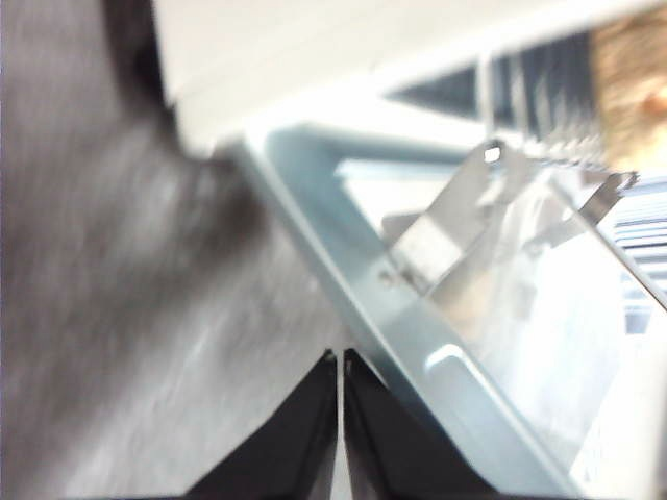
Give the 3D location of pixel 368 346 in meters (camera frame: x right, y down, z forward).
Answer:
(0.006, 0.023, 0.113)

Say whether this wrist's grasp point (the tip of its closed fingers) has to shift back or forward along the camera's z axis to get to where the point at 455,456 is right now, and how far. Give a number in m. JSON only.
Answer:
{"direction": "back", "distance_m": 0.059}

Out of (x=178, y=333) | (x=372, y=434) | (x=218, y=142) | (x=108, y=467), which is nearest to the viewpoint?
(x=372, y=434)

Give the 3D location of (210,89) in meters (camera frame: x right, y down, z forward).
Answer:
(-0.029, -0.036, 0.105)

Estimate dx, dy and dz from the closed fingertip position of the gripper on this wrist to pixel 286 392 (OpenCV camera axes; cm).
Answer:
(-2.2, 2.9, 5.3)

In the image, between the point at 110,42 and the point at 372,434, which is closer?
the point at 372,434

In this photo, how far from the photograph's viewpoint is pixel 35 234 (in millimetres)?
122

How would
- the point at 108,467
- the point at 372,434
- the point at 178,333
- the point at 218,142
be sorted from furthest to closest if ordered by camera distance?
the point at 178,333 > the point at 108,467 > the point at 218,142 > the point at 372,434

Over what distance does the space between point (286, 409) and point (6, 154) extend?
0.312 ft

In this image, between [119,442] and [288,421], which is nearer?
[288,421]

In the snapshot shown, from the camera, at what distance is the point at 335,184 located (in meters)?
0.16

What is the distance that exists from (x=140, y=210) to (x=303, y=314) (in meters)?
0.08

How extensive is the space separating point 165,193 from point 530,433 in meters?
0.14

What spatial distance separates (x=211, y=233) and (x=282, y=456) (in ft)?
0.34

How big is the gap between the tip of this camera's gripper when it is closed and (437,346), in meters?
0.03

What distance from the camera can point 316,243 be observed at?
12.2 centimetres

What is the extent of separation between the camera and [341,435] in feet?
0.49

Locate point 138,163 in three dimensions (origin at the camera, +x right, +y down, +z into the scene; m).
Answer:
(-0.062, -0.027, 0.145)

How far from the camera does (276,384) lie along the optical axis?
7.16 inches

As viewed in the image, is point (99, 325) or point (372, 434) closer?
point (372, 434)

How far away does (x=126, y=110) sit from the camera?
0.14 metres

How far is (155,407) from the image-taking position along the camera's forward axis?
0.14 metres

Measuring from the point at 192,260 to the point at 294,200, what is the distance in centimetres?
4.8

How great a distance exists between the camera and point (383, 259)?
5.73 inches

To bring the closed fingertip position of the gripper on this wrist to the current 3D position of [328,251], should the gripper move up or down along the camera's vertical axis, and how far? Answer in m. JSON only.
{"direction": "up", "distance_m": 0.027}

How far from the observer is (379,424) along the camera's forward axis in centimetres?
8.2
